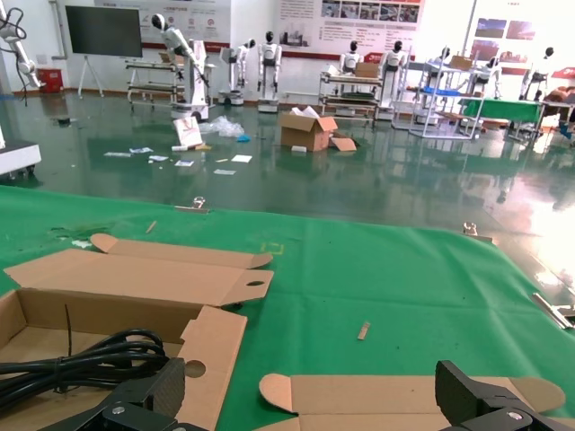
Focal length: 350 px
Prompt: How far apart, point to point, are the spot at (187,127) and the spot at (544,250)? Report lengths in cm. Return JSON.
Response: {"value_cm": 349.8}

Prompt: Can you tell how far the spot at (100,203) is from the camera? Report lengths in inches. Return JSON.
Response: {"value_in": 29.5}

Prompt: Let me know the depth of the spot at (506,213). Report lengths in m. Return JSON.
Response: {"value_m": 2.934}

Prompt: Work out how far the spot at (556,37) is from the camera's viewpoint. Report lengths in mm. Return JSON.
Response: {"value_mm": 4873}

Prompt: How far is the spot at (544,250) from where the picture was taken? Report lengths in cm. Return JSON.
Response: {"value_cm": 234.6}

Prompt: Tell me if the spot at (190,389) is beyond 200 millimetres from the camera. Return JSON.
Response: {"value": true}

